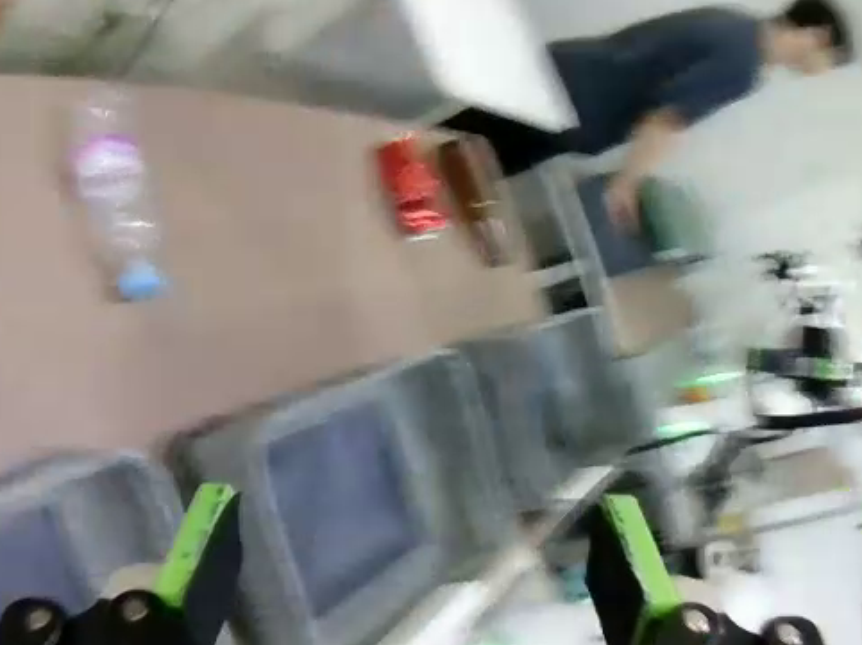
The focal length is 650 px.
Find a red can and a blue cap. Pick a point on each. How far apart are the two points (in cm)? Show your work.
Red can: pixel (412, 183), depth ~ 77.1 cm
Blue cap: pixel (142, 281), depth ~ 46.6 cm
Gap in the image plane ~ 26.6 cm
Depth gap = 77.1 - 46.6 = 30.5 cm
Total distance = sqrt(gap in the image plane**2 + depth gap**2) = sqrt(26.6**2 + 30.5**2) = 40.5 cm
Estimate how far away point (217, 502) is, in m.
0.130
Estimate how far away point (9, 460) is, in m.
0.384
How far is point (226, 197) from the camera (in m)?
0.594
